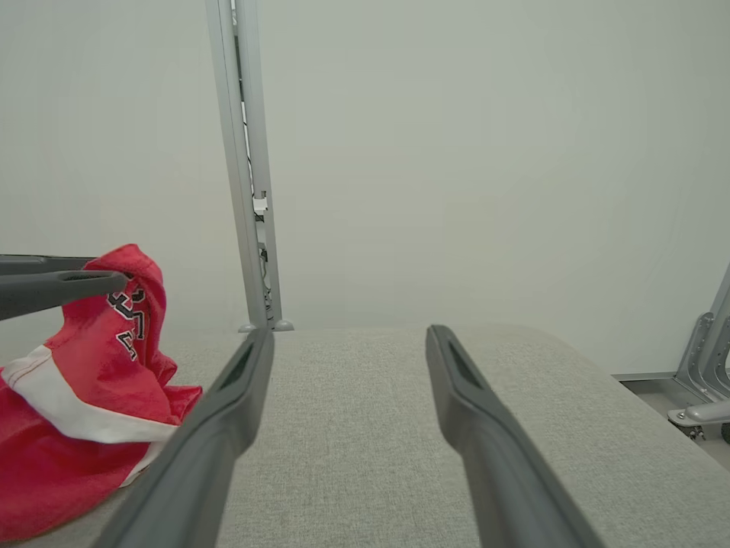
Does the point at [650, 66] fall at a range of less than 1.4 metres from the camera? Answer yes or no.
yes
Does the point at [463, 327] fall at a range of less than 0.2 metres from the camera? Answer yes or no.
no
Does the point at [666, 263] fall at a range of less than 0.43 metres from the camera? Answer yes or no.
no
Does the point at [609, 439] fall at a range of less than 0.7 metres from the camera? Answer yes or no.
yes
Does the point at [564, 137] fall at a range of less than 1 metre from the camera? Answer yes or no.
yes
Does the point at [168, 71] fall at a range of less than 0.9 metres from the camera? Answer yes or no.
yes
